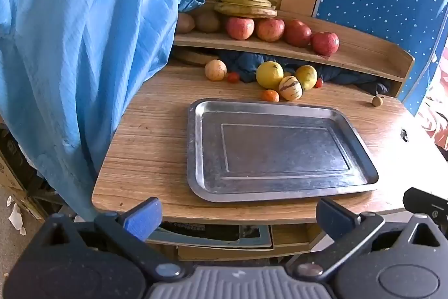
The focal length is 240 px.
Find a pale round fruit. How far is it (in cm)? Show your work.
Location: (270, 72)
Endpoints: (262, 87), (276, 62)
Size in the image = √((276 - 262)² + (87 - 62)²) = 29 px
Actual size ≈ 5.8 cm
Depth = focal length × actual size / size in the image = 240 × 5.8 / 29 = 48.0 cm
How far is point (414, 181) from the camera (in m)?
0.35
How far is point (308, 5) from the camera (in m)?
0.54
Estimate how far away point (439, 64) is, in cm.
59.2
